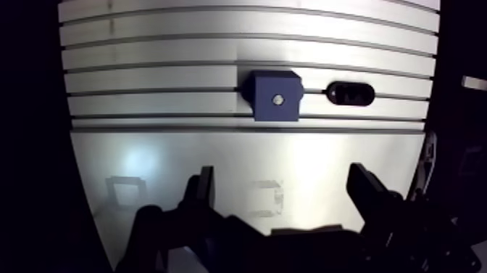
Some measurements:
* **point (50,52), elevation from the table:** 0.02 metres.
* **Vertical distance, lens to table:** 0.50 metres.
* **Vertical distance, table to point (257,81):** 0.07 metres.
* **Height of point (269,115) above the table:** 0.07 metres.
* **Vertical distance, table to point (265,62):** 0.00 metres.
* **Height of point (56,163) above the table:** 0.06 metres.
